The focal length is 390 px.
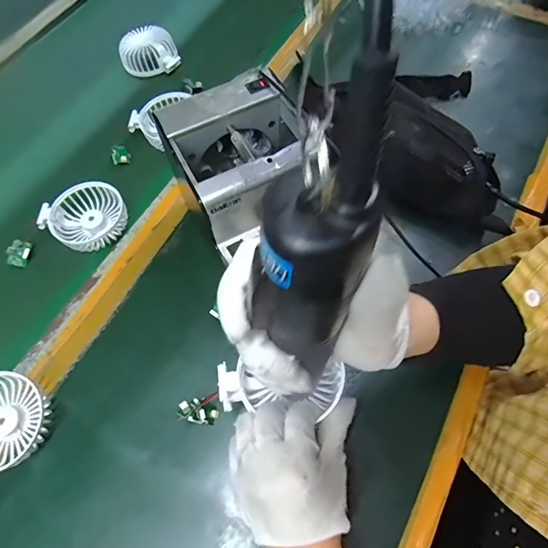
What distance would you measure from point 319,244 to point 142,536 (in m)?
0.363

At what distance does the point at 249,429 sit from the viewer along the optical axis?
0.294 meters

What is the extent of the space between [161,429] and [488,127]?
1.840ft

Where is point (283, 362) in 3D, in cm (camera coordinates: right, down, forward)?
(0.5, 4.3, 19.0)

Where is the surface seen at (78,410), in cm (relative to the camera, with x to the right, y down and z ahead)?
(-19.7, 13.8, 39.5)

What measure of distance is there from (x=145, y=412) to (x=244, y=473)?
6.09 inches

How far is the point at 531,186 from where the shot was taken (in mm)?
501

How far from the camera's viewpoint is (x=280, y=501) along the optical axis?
26.1cm

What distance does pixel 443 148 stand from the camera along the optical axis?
16.73 inches

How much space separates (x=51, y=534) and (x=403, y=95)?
571 mm

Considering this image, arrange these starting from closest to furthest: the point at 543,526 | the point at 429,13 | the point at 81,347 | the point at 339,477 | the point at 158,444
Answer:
the point at 543,526
the point at 339,477
the point at 158,444
the point at 81,347
the point at 429,13

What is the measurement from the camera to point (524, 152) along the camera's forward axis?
1.695 ft

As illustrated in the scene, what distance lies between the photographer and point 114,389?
401mm

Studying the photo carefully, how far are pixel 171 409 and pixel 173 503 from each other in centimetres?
8.2

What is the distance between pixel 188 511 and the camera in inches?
14.03

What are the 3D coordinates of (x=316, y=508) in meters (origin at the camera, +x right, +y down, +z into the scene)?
(0.028, 0.156, 0.260)

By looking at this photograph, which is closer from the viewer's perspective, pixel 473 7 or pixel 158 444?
pixel 158 444

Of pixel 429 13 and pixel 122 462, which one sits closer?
pixel 122 462

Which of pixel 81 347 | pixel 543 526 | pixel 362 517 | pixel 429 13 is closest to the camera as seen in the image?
pixel 543 526

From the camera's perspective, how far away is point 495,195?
430 mm

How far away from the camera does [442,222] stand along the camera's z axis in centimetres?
45.6

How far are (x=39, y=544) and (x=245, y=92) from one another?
17.73 inches
